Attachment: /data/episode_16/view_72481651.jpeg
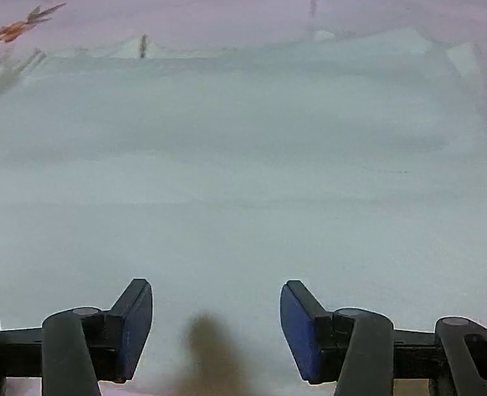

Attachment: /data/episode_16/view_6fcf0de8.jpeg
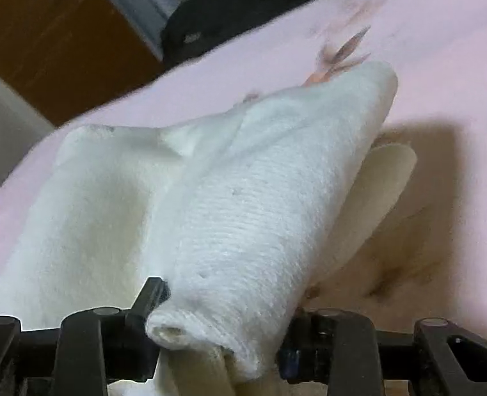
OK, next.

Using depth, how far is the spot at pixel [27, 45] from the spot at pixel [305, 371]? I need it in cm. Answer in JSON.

{"estimate_cm": 243.6}

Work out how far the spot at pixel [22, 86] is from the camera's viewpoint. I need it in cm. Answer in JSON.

{"estimate_cm": 232.9}

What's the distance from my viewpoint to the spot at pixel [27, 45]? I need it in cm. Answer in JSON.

{"estimate_cm": 212.9}

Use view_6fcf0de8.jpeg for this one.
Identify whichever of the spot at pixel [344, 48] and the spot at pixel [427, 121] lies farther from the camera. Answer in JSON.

{"estimate": "spot at pixel [344, 48]"}

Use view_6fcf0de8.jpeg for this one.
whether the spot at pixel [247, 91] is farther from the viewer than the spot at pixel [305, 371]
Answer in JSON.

{"estimate": true}

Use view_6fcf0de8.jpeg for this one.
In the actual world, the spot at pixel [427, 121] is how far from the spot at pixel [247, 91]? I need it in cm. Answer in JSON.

{"estimate_cm": 18.3}

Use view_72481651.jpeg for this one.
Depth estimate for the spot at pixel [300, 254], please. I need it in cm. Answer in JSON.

{"estimate_cm": 22.8}

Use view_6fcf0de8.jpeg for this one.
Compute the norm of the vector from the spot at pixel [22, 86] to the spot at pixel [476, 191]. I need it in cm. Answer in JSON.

{"estimate_cm": 254.9}

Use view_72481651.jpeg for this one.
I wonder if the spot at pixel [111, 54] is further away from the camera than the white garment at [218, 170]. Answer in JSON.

{"estimate": true}

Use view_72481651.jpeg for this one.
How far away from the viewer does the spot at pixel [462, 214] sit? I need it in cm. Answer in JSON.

{"estimate_cm": 22.8}

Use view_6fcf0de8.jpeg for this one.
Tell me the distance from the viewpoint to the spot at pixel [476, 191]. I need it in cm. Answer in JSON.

{"estimate_cm": 22.1}

